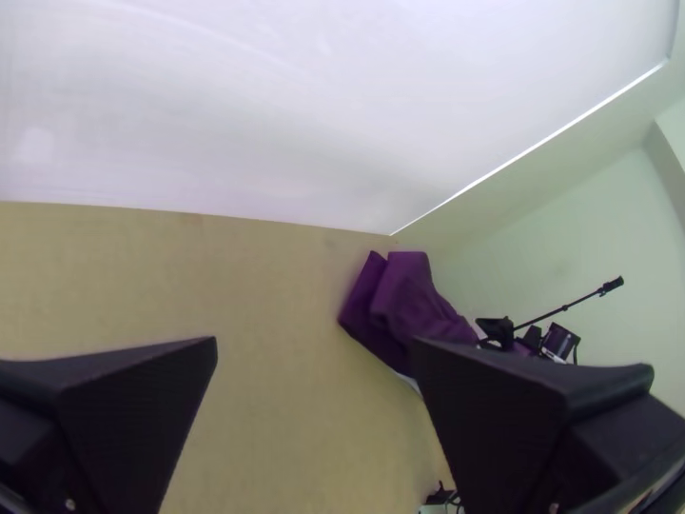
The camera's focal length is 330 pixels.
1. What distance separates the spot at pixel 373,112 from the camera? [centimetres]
58.6 cm
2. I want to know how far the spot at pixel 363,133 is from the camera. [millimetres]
639 mm
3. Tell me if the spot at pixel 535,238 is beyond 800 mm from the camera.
yes
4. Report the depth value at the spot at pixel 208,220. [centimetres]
49.7 cm
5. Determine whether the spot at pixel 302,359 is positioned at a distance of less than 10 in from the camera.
no
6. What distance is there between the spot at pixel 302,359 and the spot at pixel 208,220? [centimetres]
27.2 cm
